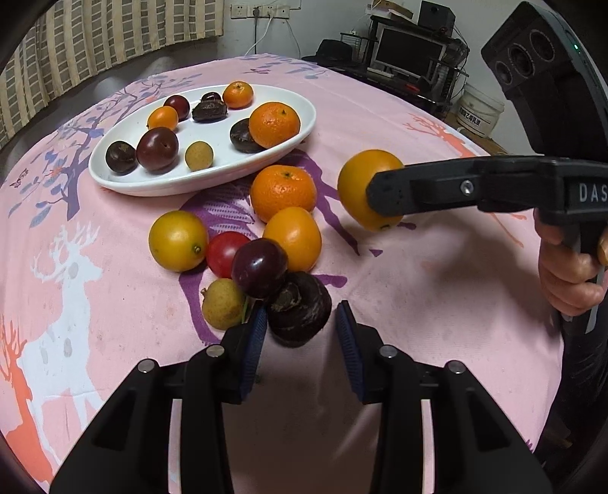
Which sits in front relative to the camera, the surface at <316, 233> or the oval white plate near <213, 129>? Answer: surface at <316, 233>
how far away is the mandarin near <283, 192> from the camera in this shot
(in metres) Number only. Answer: 0.141
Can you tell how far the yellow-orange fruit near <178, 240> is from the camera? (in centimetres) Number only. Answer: 11.6
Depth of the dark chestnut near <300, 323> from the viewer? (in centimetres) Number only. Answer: 10.2
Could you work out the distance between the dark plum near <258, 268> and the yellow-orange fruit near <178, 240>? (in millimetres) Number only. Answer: 56
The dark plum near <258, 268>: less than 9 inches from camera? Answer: Yes
